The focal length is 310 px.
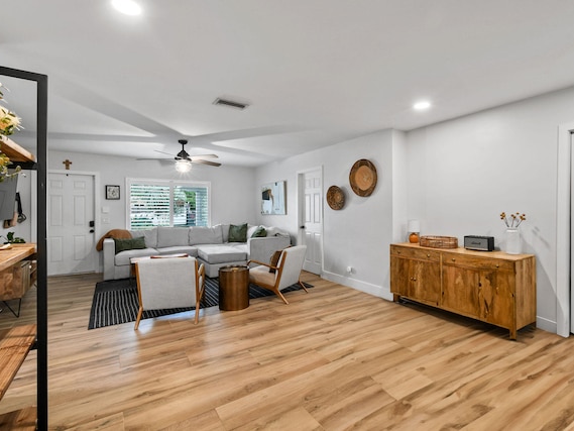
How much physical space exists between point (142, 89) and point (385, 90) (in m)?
2.35

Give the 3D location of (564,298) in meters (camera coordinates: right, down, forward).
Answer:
(2.72, 0.81, 2.93)

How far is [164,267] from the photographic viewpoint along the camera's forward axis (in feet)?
11.1

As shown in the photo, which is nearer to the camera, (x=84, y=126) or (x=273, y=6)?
(x=273, y=6)

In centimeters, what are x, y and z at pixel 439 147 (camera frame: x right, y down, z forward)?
(202, -90, 403)

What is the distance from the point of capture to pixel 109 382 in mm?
2360

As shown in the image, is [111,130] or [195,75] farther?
[111,130]

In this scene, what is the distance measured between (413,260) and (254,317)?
208cm

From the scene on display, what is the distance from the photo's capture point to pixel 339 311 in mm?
3837

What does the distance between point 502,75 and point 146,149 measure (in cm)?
546

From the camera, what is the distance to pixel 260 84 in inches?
113

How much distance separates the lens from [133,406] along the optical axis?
6.79 ft

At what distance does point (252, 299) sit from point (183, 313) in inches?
38.0

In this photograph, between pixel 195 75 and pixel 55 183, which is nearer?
pixel 195 75

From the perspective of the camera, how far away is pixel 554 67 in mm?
2461

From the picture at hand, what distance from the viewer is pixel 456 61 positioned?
2.40 m

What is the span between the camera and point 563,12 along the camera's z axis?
1.80m

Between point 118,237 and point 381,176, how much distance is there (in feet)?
16.8

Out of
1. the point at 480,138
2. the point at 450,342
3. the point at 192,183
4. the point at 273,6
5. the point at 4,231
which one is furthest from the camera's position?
the point at 192,183

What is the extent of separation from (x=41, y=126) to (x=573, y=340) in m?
4.35

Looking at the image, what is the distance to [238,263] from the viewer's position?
5754mm

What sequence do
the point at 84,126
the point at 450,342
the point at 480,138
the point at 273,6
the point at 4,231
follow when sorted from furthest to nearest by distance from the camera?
the point at 4,231
the point at 84,126
the point at 480,138
the point at 450,342
the point at 273,6

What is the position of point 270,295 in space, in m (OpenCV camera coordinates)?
(-0.23, 1.17, 4.57)
